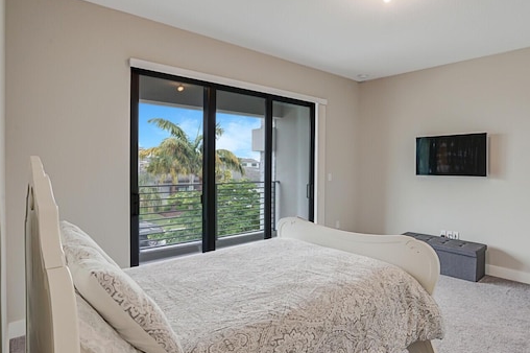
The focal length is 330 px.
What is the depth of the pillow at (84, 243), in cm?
131.2
